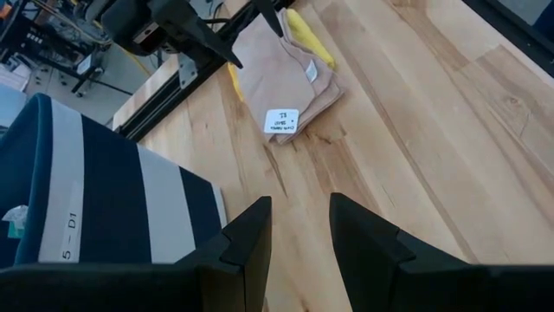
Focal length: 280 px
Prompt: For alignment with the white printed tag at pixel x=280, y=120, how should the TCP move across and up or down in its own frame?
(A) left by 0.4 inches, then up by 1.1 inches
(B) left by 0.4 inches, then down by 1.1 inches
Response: B

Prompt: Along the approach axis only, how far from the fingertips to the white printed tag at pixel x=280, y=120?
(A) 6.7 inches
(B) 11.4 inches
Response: B

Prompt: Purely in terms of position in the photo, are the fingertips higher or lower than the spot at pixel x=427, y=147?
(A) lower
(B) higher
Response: A

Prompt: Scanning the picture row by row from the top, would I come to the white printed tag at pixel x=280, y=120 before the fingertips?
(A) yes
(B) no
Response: A

